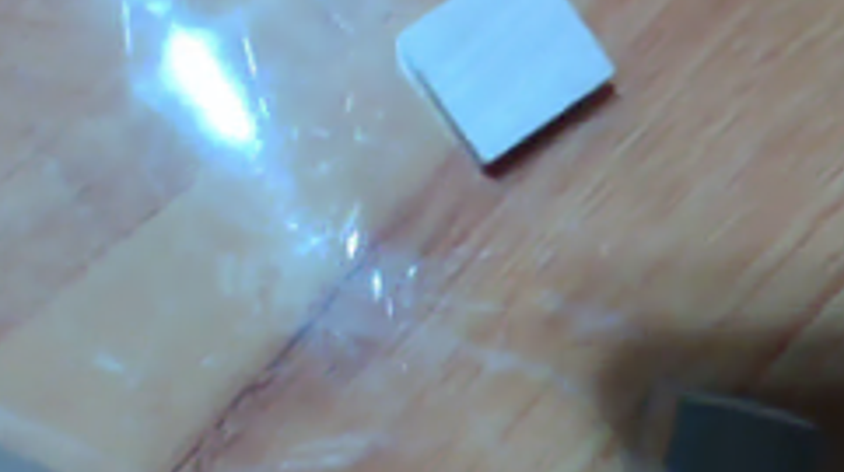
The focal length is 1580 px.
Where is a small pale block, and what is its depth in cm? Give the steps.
Position in the image: (502, 54)
Opposite edges: (439, 104), (573, 8)
Apparent size = sqrt((573 - 439)^2 + (104 - 8)^2) = 165 px
Actual size: about 3.0 cm
Distance from the camera = focal length * actual size / apparent size = 1580 * 3.0 / 165 = 28.7 cm
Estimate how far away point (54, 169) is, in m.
0.322
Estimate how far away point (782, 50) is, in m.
0.322
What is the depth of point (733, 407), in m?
0.301
